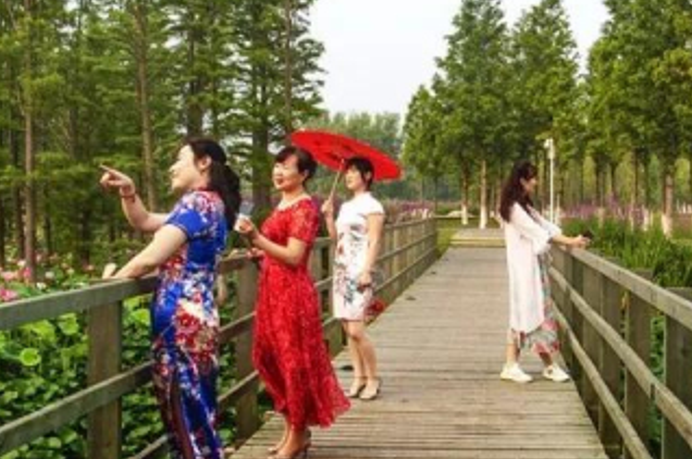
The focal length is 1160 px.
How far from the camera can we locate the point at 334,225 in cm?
811

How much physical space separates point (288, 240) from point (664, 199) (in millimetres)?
32396

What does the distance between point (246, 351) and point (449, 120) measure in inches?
1915

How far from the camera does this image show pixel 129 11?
29189 millimetres

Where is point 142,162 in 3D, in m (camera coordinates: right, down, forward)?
(-5.29, -1.74, 30.24)

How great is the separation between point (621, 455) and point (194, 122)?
1234 inches

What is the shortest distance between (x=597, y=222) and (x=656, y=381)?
22.0m

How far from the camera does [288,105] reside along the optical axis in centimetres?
3827

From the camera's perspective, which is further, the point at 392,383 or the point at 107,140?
the point at 107,140

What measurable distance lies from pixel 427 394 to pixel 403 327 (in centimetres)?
474

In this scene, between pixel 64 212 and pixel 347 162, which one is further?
pixel 64 212

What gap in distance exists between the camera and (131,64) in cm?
3103

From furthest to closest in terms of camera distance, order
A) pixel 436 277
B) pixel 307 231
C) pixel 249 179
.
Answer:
1. pixel 249 179
2. pixel 436 277
3. pixel 307 231

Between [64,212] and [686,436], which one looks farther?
[64,212]

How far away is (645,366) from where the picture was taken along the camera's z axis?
4.69 meters

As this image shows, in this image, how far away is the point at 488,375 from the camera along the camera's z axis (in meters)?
9.35

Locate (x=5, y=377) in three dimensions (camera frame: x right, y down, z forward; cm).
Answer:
(-228, 99, 767)

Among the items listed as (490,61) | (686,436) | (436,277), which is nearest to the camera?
(686,436)

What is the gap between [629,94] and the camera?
37.5 m

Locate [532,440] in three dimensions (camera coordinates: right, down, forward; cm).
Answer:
(107, 122, 661)

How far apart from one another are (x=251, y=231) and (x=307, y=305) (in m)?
0.78

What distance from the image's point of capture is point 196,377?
4.22 m

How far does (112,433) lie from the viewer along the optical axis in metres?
4.21
